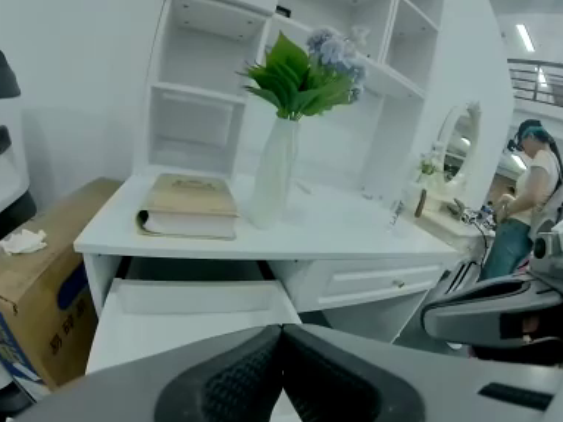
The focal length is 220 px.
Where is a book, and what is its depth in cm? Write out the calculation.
Pixel: (181, 206)
Edge pixels: (144, 202), (235, 209)
Apparent span = √((235 - 144)² + (209 - 202)²) = 91 px
Real span ≈ 14.9 cm
Depth = focal length · real span / apparent span = 220 · 14.9 / 91 = 36.0 cm
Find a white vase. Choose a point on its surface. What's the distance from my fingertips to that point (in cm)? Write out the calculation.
Where the fingertips would meet: at (289, 322), depth ≈ 11.0 cm
White vase: at (277, 162), depth ≈ 38.1 cm
Ahead = object depth - fingertip depth = 38.1 - 11.0 = 27.1 cm
Right of the fingertips ≈ -0.2 cm
Down from the fingertips ≈ -15.5 cm
Straight-line distance = √(ahead² + right² + down²) = √(27.1² + (-0.2)² + (-15.5)²) = 31.2 cm
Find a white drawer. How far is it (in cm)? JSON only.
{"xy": [319, 284], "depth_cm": 45.9}
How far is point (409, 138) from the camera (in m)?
0.871
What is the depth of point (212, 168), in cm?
85.1
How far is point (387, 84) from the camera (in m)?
0.775
